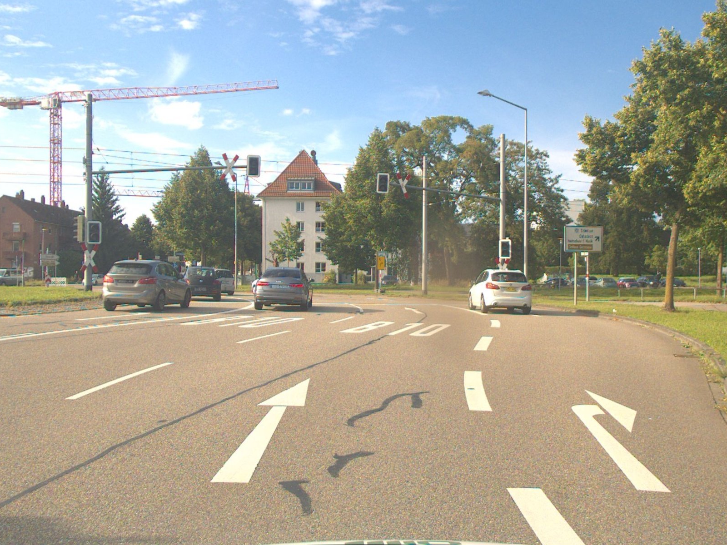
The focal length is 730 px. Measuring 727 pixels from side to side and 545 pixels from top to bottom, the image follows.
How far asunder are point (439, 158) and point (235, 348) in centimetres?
4549

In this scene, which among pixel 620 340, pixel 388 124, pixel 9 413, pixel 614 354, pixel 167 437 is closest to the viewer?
pixel 167 437

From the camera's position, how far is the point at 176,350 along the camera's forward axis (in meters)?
13.1

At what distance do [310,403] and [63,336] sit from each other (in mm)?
8798

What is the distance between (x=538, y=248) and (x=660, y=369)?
55.0 m

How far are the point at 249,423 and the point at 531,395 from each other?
373 cm

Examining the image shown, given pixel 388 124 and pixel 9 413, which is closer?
pixel 9 413

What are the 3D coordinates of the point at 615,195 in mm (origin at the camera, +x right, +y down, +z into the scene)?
(10166, -2949, 29524)

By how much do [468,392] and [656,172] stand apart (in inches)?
749

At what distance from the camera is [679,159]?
25.2 m

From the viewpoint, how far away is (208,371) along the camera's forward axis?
10.5 meters

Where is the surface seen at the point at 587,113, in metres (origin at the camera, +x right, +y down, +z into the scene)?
(8.37, -5.66, 27.39)

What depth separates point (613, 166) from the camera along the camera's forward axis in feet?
88.0

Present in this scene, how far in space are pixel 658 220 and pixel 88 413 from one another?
84.6 feet

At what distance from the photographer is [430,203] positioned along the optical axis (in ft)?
184

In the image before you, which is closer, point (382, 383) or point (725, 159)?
point (382, 383)

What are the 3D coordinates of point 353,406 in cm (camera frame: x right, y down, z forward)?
(-12, 142, 820)

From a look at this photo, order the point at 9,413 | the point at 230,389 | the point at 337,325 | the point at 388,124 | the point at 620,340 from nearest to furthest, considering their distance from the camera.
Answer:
the point at 9,413
the point at 230,389
the point at 620,340
the point at 337,325
the point at 388,124

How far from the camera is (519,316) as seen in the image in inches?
985

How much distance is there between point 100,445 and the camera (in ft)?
20.6

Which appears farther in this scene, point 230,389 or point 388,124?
point 388,124

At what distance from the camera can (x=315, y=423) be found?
7.19 metres

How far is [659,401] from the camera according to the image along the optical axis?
8.81m
